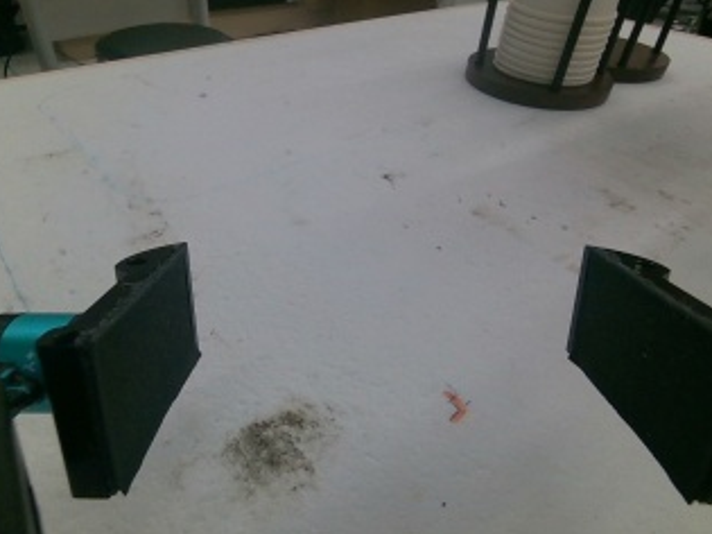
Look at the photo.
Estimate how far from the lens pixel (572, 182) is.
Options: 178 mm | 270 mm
270 mm
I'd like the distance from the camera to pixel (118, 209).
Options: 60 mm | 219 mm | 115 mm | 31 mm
219 mm
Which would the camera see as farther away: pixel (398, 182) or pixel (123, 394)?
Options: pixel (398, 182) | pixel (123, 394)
pixel (398, 182)
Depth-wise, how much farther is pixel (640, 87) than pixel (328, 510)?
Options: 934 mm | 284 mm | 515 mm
284 mm
